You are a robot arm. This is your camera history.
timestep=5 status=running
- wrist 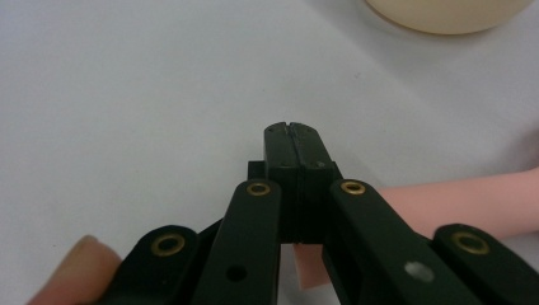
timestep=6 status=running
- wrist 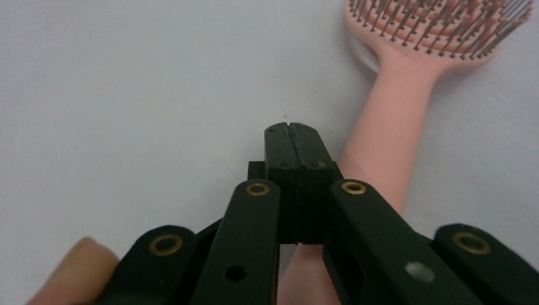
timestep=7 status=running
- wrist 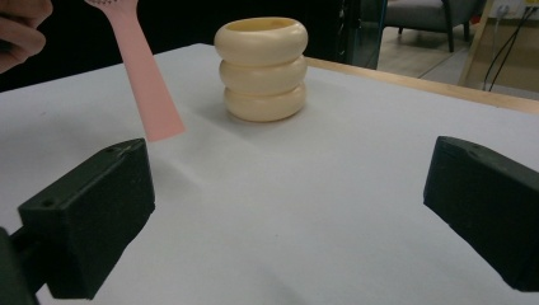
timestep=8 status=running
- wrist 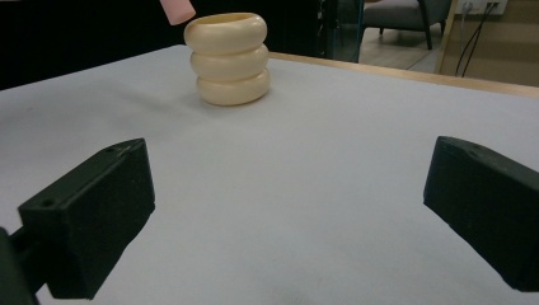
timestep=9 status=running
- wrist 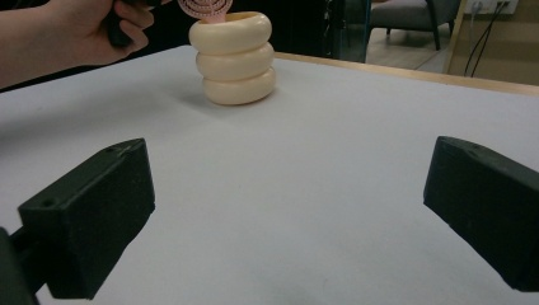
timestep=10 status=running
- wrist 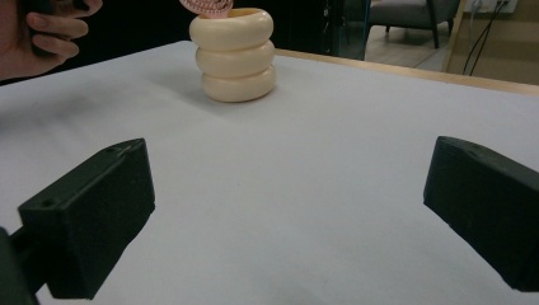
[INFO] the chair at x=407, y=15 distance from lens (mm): 2939
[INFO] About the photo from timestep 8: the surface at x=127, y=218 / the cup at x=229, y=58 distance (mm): 282
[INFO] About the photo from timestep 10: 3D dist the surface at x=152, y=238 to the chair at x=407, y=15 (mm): 3512
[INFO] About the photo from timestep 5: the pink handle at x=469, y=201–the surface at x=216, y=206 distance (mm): 96
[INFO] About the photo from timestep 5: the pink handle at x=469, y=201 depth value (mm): 93
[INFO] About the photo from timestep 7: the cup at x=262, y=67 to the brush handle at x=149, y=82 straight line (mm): 118
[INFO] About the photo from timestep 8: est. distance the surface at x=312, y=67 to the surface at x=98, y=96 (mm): 352
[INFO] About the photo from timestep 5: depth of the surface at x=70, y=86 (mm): 151
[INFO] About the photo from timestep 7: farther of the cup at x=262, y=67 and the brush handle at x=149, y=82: cup
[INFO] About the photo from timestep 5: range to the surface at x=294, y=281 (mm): 99
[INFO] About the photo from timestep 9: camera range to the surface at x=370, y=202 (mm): 196
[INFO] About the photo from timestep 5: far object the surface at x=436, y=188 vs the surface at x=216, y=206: surface at x=216, y=206
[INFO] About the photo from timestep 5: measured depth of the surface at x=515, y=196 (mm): 94
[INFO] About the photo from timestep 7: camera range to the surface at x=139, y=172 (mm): 83
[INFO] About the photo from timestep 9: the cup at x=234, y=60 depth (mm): 325
